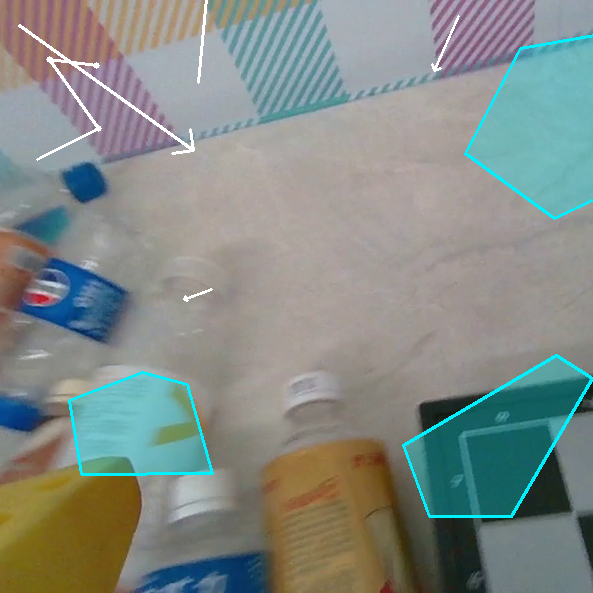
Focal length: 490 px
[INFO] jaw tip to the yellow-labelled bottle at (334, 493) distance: 12 cm
